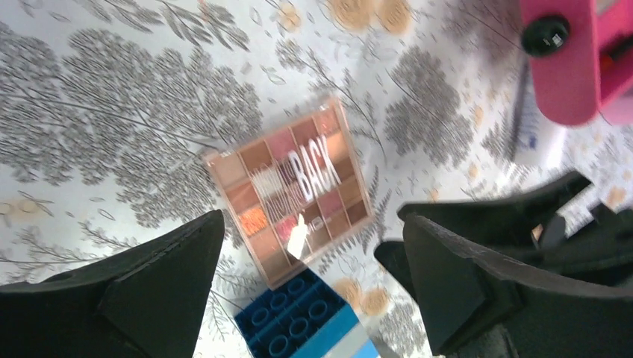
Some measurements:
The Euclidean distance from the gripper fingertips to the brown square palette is 9 cm.
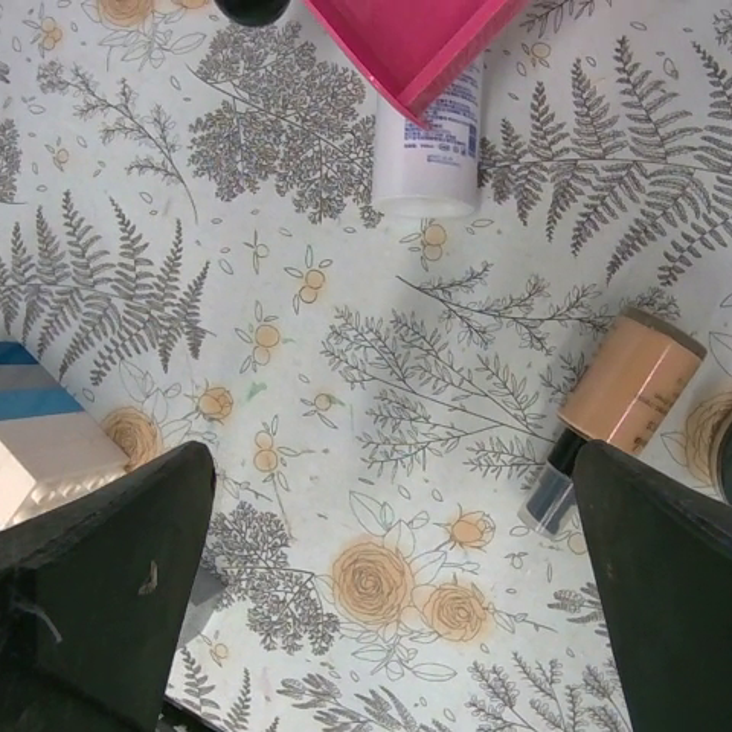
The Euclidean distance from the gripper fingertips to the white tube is 15 cm.
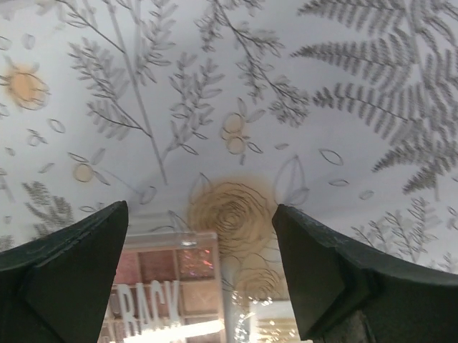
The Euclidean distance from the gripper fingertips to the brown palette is 3 cm.
